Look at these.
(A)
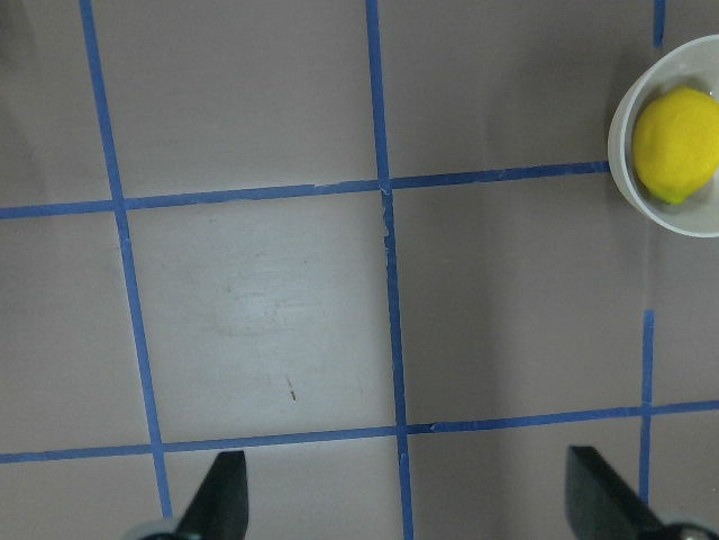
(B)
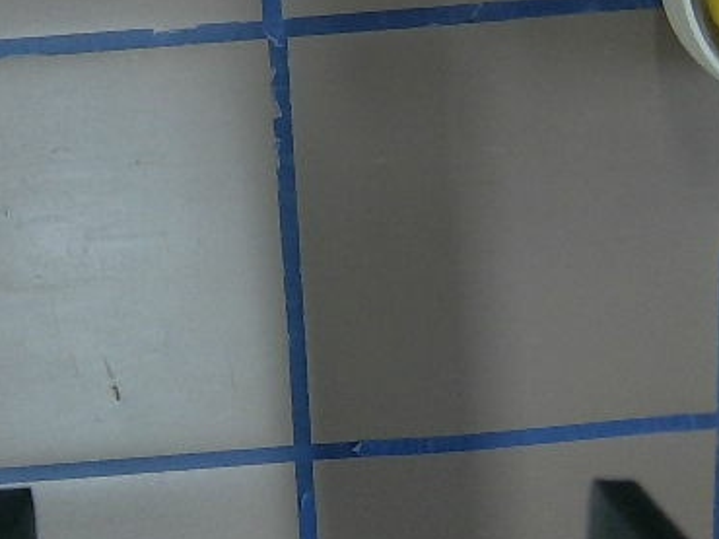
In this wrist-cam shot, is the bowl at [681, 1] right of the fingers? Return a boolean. true
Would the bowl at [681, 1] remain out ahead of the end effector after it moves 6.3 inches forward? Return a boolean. true
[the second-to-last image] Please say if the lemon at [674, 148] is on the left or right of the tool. right
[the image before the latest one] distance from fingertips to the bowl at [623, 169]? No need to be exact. 13 inches
